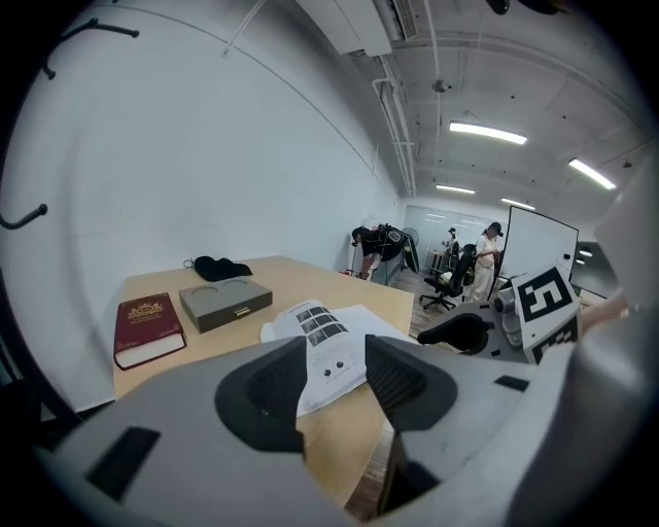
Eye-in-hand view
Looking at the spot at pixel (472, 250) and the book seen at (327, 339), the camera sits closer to the book seen at (327, 339).
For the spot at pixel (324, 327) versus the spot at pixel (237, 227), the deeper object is the spot at pixel (237, 227).
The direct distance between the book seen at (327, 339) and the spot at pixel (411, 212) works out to 555 cm.
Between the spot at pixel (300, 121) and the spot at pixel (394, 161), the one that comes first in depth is the spot at pixel (300, 121).
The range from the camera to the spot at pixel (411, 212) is 482 cm.
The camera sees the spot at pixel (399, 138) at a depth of 214 cm.
